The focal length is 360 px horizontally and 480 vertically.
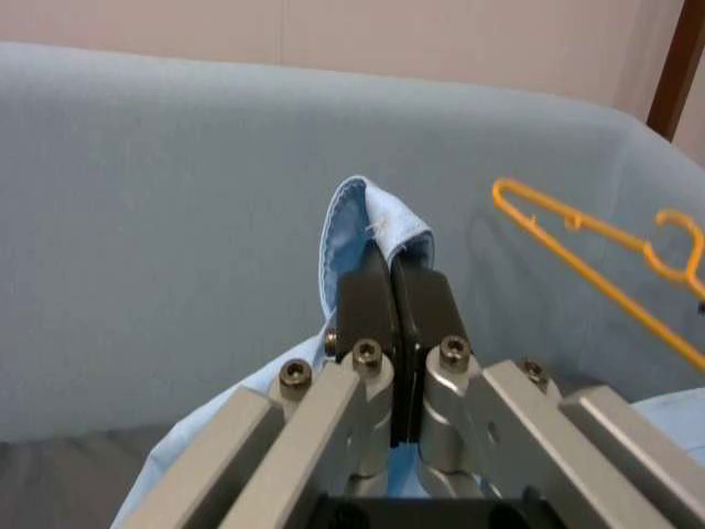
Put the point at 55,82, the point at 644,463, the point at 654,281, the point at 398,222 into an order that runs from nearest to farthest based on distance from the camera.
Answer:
the point at 644,463 < the point at 398,222 < the point at 55,82 < the point at 654,281

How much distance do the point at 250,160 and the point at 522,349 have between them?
1.838ft

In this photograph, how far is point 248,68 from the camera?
1.547 ft

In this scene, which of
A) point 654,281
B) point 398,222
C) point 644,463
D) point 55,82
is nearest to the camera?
point 644,463

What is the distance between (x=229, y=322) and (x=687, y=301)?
68.8 centimetres

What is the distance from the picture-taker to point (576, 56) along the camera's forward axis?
2.244 feet

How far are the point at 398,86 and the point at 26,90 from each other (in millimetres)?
458

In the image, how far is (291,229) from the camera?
0.511 metres

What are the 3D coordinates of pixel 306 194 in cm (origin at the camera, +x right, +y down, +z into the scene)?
(-5.8, -7.7, 50.4)

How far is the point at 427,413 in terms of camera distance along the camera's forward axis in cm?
9.7

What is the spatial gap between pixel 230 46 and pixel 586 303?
0.708 meters

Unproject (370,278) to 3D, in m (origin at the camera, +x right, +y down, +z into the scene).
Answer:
(0.008, 0.003, 0.122)

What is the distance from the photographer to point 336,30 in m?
0.561

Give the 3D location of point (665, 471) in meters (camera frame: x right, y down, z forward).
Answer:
(0.056, 0.027, 0.062)

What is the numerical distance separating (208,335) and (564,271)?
24.54 inches

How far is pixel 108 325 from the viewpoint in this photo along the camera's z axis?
0.484m

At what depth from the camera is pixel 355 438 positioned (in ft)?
0.270

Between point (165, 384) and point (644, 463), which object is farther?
point (165, 384)

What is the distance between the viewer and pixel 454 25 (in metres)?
0.607

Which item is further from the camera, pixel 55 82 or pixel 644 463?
pixel 55 82

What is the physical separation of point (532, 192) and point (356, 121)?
1.030 feet

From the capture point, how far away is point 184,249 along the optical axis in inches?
18.99
